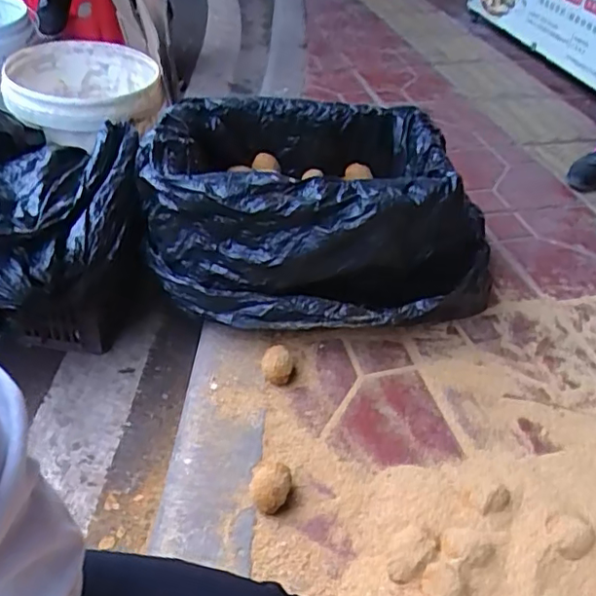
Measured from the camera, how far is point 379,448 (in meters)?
0.842

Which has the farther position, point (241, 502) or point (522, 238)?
point (522, 238)

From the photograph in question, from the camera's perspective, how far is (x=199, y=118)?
42.89 inches

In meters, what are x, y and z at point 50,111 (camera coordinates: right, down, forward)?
(-0.451, -0.340, 1.053)

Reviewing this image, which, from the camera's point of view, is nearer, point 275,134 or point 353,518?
point 353,518

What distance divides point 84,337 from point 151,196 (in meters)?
0.309

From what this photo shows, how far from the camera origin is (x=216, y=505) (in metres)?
0.762

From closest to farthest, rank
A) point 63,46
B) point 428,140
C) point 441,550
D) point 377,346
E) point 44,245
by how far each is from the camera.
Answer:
point 441,550, point 44,245, point 377,346, point 428,140, point 63,46

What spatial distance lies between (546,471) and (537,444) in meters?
0.052

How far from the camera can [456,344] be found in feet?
3.322

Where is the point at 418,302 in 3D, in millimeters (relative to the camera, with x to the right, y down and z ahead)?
(195, 7, 936)

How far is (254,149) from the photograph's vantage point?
1.097m

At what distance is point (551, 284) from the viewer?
47.36 inches

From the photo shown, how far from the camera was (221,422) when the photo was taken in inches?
33.50

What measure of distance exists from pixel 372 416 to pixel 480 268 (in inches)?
12.00

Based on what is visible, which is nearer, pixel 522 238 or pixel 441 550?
pixel 441 550

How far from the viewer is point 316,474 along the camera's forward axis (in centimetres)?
79.9

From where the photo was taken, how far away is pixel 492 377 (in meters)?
0.967

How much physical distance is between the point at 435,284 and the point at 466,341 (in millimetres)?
135

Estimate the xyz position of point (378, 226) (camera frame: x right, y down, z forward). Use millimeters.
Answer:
(126, -112, 908)

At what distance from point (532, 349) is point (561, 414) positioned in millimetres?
146

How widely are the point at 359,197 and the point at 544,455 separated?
472 millimetres

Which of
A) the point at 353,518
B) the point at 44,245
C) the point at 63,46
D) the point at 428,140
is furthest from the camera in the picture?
the point at 63,46
